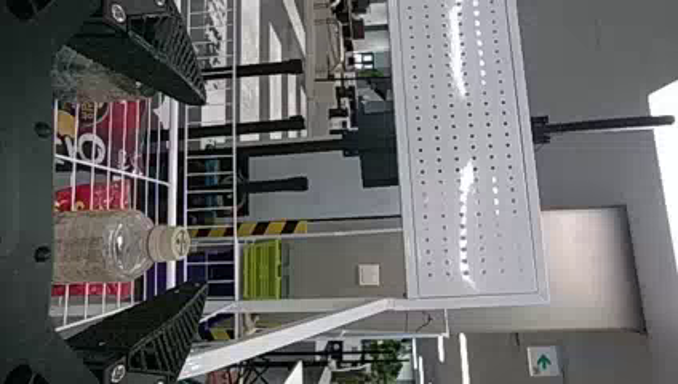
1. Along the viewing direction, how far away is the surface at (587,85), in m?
2.30m
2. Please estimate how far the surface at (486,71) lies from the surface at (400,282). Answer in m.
1.66m
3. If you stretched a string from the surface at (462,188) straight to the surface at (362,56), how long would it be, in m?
10.36m
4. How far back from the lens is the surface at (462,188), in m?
0.48m
